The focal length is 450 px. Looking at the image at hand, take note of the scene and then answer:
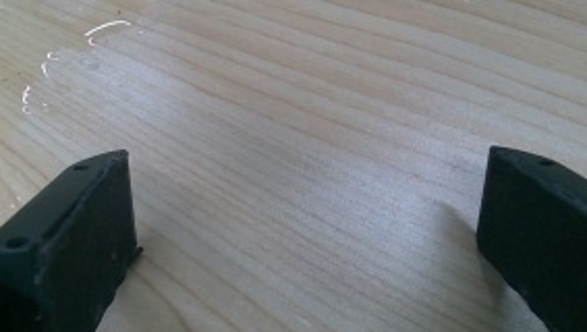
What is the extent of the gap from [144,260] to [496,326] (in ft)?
0.252

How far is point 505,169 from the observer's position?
8.3 centimetres

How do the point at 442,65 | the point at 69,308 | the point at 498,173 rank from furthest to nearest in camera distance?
the point at 442,65 > the point at 498,173 > the point at 69,308

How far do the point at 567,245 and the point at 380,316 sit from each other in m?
0.041

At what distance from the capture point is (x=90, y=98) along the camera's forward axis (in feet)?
0.386

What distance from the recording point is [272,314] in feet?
0.317

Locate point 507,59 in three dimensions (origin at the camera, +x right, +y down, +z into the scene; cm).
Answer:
(6.1, -3.1, 13.1)

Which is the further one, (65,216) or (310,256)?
(310,256)

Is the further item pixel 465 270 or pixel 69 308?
pixel 465 270

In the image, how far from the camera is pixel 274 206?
4.23 inches

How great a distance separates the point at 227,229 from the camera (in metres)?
0.104

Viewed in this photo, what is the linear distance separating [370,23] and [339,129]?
0.039m

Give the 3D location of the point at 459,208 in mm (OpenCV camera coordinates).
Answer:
(39, 10, 110)

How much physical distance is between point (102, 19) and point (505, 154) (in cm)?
11.4

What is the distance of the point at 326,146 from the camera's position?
11.5cm

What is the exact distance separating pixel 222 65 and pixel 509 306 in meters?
0.091

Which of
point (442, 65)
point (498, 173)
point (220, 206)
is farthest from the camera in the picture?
point (442, 65)

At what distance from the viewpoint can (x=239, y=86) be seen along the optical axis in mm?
122

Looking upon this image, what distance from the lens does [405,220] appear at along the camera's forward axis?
4.24 inches

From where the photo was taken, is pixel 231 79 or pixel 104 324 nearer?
pixel 104 324

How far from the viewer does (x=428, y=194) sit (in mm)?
111

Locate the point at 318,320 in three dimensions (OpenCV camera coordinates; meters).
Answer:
(0.005, 0.032, 0.097)

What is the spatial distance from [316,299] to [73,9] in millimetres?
110
